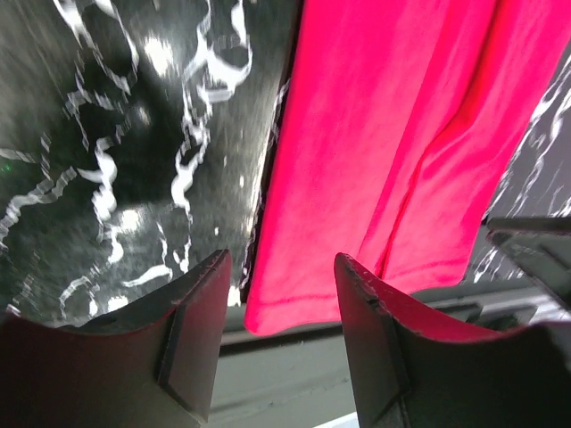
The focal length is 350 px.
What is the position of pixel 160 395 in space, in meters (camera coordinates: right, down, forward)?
(-0.026, 0.036, 0.070)

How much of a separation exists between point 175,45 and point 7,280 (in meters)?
0.12

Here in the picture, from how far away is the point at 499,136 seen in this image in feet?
0.88

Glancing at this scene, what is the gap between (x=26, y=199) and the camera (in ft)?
0.44

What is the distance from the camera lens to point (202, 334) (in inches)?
4.07

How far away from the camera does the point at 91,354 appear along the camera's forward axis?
1.80 inches

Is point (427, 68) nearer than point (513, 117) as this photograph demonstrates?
Yes

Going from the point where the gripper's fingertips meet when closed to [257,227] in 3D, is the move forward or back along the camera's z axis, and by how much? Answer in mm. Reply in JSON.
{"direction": "forward", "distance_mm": 50}

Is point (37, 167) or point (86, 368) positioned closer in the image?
point (86, 368)

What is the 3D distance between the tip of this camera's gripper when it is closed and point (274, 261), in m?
0.06

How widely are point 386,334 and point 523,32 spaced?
0.24 metres

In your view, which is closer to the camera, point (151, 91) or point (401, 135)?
point (151, 91)

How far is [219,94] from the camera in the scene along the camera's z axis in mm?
154

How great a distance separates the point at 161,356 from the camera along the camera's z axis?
0.07 m

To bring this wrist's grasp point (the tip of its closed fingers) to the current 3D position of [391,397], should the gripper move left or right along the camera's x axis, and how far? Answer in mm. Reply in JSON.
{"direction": "right", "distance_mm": 25}

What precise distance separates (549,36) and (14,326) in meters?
0.33

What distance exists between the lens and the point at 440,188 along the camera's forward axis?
264mm

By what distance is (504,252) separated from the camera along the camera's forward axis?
28.0 cm

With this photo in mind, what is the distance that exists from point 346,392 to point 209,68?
321 mm

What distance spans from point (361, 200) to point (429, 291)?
183 mm

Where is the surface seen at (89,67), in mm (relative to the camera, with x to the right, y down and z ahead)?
(-72, -55, 126)

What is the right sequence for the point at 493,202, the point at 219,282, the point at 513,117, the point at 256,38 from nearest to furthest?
the point at 219,282, the point at 256,38, the point at 513,117, the point at 493,202

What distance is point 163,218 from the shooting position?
0.549 ft

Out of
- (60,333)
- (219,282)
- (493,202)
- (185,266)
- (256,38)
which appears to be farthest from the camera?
(493,202)

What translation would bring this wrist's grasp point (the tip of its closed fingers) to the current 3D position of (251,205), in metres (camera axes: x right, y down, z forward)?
(-0.018, -0.026, 0.041)

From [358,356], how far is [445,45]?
0.18 meters

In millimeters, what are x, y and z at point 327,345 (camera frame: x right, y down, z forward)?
(34, 107, 290)
